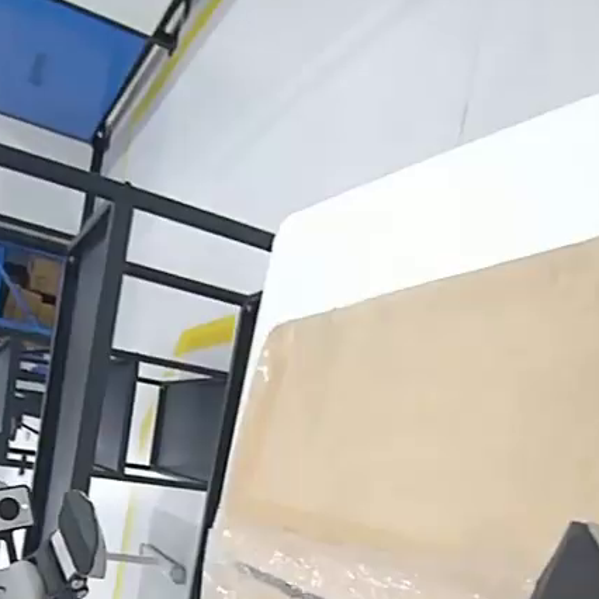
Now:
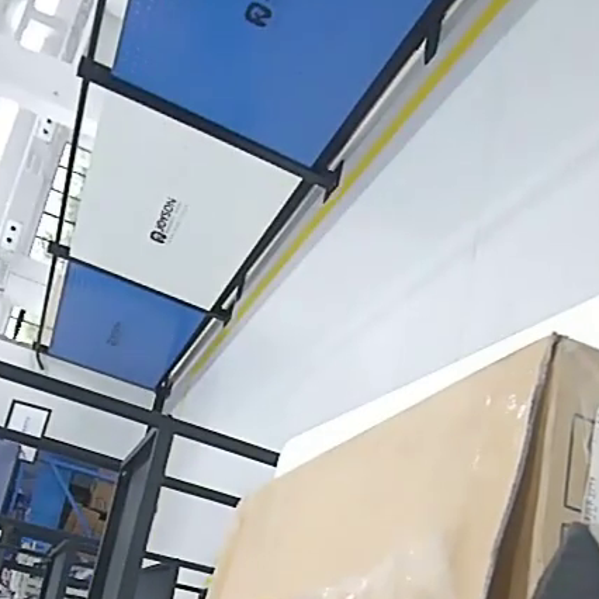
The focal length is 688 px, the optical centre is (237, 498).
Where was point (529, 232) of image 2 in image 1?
out of view
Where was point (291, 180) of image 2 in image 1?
out of view
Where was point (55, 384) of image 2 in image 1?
out of view
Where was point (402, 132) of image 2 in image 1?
out of view
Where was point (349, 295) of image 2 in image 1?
[325, 18]
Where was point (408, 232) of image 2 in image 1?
out of view
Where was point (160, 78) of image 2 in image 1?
out of view
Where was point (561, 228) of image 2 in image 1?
out of view
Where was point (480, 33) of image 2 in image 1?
out of view
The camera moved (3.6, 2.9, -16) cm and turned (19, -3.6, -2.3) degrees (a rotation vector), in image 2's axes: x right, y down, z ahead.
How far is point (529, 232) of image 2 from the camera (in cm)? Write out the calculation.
Same point in image 1: out of view, so can't triangulate
Estimated depth ≈ 153.4 cm
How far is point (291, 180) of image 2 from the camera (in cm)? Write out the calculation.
Same point in image 1: out of view, so can't triangulate
Estimated depth ≈ 293.7 cm
